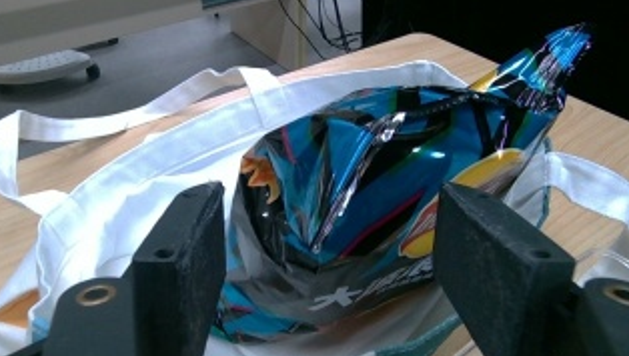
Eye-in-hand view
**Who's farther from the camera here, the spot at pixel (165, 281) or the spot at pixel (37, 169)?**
the spot at pixel (37, 169)

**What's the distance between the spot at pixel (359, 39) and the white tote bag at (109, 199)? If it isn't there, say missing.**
approximately 65.8in

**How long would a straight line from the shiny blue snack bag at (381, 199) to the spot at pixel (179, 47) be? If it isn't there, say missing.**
approximately 79.4in

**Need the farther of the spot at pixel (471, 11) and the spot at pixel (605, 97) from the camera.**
the spot at pixel (471, 11)

